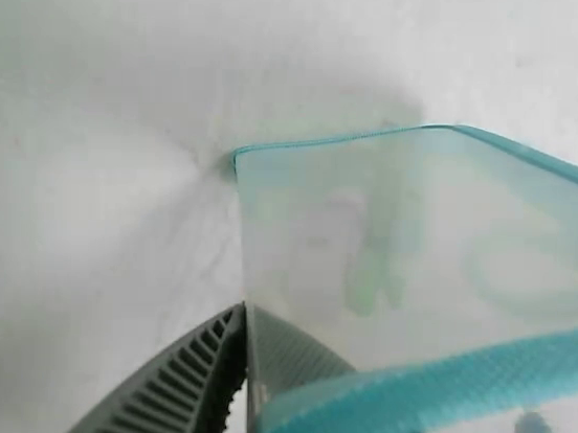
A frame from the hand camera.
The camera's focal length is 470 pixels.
Query: How far does pixel column 354, row 131 lie from the point of view of this shot?
Result: The camera is 25.5 cm from pixel column 354, row 131.
Query: How far does pixel column 220, row 234 lie from the point of view of this shot?
Result: The camera is 27.4 cm from pixel column 220, row 234.
Query: How far does pixel column 340, row 54 lie from the point of view of this shot?
Result: The camera is 28.4 cm from pixel column 340, row 54.
Query: How far does pixel column 354, row 115 lie from the point of view of this shot?
Result: The camera is 28.3 cm from pixel column 354, row 115.
Query: How far does pixel column 292, row 36 lie from the point of view of this shot?
Result: The camera is 28.2 cm from pixel column 292, row 36.
Query: How far does pixel column 113, row 43 lie from the point of view of this shot?
Result: The camera is 27.4 cm from pixel column 113, row 43.
